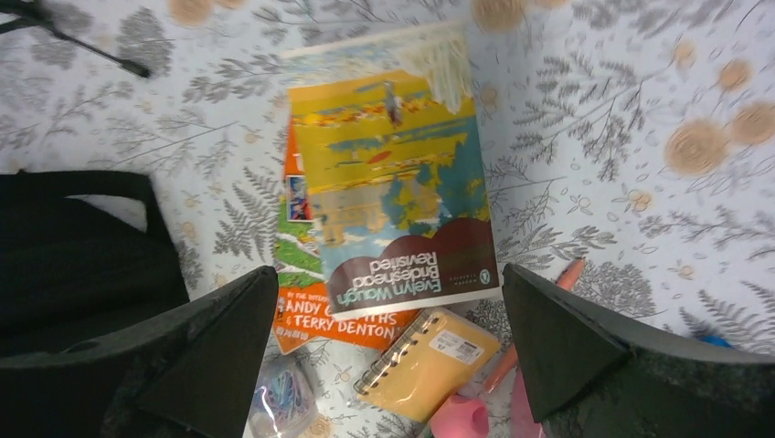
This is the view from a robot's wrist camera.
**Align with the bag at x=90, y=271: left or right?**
The answer is left.

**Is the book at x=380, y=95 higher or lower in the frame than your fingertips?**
The book at x=380, y=95 is higher in the frame.

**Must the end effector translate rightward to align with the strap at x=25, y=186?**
nope

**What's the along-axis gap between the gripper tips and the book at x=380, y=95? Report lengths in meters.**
About 0.162 meters.

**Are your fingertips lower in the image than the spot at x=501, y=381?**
Nope.

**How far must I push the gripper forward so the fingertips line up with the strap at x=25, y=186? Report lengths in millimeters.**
160 millimeters along the approach axis.

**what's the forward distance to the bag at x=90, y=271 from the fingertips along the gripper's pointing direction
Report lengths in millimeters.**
79 millimeters ahead.

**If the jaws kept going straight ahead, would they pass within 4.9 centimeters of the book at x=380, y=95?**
yep

